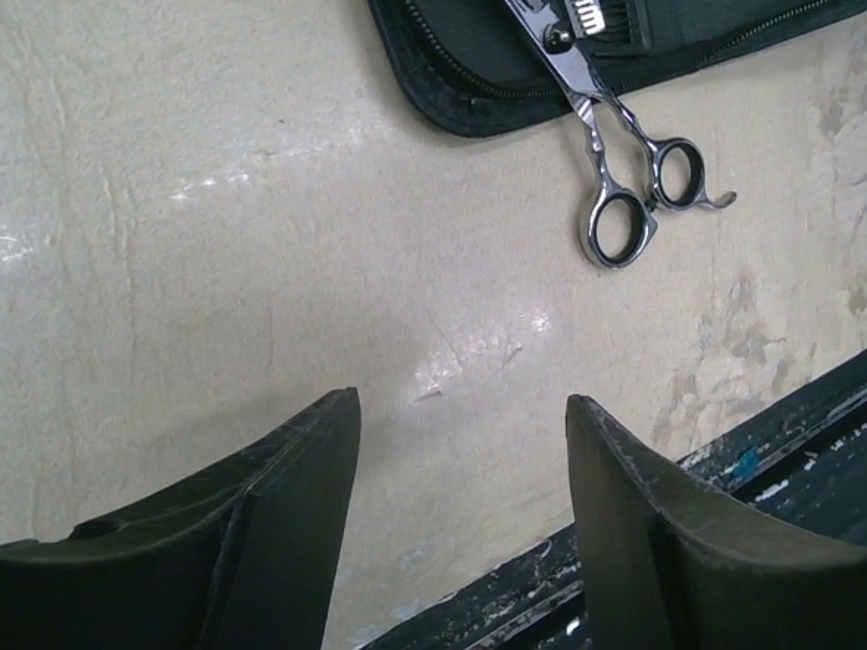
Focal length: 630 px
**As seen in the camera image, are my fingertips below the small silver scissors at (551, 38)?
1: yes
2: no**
1

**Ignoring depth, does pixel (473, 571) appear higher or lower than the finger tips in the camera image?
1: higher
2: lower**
2

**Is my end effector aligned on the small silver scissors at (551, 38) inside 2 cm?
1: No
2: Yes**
1

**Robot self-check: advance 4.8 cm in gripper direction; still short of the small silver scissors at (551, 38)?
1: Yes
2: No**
1

